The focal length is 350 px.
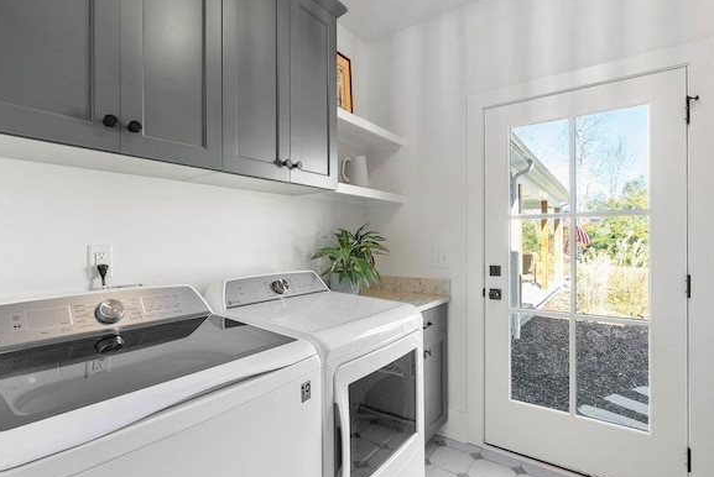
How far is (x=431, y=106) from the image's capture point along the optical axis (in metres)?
2.32

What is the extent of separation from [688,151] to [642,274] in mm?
583

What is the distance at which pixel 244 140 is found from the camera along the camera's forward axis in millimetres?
1344

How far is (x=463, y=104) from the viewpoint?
220 cm

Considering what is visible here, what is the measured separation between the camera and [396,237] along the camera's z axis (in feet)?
8.04

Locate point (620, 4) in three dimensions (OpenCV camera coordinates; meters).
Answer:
(1.29, -1.15, 1.78)

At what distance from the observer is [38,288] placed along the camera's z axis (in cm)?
111

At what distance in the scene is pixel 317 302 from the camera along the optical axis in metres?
1.58

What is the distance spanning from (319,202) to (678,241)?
1797 mm

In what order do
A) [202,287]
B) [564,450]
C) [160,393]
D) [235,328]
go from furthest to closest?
[564,450], [202,287], [235,328], [160,393]

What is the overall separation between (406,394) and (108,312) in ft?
3.74

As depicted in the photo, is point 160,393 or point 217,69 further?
point 217,69

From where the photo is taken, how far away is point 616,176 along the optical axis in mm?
1783

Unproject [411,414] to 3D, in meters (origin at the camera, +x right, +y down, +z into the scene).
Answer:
(0.23, 0.74, 1.50)

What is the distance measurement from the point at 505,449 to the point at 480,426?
16 cm

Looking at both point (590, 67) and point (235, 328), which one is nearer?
point (235, 328)

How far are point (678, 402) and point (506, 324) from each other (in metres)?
0.77

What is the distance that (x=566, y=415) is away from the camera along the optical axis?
187cm

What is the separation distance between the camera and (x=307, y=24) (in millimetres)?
1649

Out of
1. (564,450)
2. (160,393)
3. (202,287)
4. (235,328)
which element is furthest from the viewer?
(564,450)

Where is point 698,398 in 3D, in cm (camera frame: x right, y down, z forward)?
(149, 70, 158)

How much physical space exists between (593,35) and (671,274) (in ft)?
4.07

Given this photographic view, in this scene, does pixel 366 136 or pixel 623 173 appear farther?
pixel 366 136
